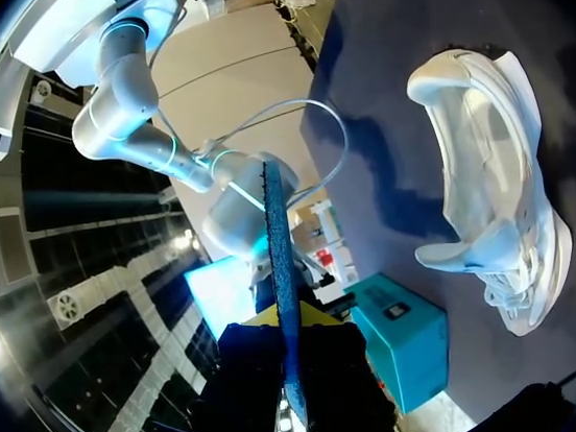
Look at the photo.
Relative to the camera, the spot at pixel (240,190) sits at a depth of 33.2 cm.
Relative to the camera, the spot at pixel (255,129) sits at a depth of 206.0 cm.
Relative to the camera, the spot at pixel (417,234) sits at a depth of 38.3 cm.
